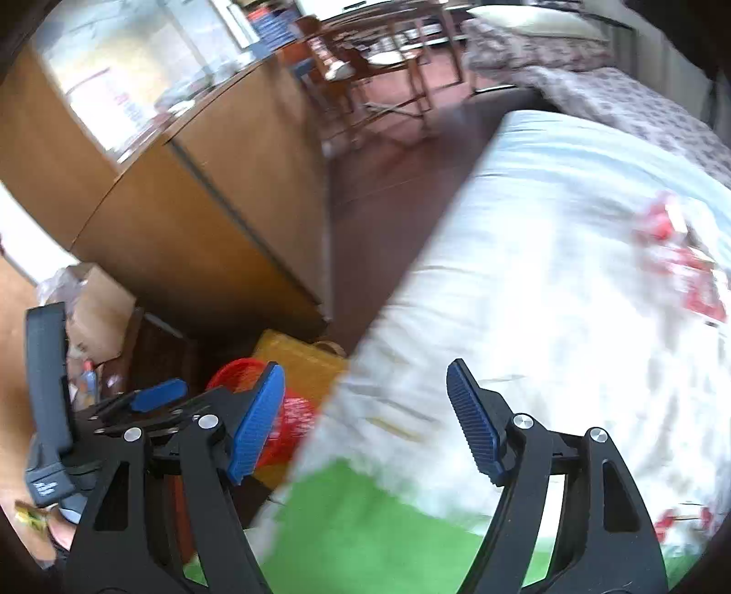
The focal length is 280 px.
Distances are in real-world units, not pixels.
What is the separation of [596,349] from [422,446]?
134 mm

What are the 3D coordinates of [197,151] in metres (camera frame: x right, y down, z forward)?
(-0.306, -0.254, 0.393)

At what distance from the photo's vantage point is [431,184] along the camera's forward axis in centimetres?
103.9

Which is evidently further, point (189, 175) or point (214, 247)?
point (214, 247)

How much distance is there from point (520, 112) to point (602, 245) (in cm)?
27.8

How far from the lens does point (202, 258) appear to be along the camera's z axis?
22.56 inches

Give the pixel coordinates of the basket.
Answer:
(293,414)

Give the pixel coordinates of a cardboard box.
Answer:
[96, 311]

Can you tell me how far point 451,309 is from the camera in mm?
199

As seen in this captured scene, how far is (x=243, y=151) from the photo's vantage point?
556 millimetres

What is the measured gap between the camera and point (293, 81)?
43.54 inches

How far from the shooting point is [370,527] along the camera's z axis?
10.4 cm

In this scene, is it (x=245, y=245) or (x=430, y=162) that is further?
(x=430, y=162)

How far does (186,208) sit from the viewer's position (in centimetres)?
45.5

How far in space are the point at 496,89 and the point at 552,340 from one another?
1923mm

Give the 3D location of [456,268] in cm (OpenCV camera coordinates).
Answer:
(7.2, -1.9, 21.7)

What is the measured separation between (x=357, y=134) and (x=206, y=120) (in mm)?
1247

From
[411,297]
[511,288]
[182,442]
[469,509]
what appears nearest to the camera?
[182,442]

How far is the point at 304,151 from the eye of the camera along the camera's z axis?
1034mm
